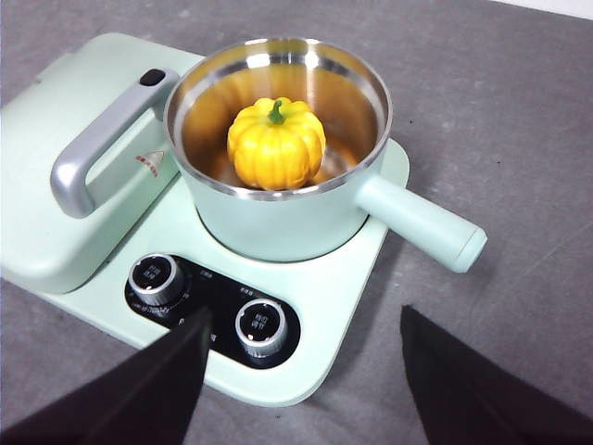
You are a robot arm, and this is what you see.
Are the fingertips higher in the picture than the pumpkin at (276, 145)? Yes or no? No.
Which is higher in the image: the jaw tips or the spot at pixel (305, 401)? In the image, the jaw tips appear higher than the spot at pixel (305, 401).
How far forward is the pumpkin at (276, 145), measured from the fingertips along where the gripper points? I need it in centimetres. Around 21.5 cm to go.
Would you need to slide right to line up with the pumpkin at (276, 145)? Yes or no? no
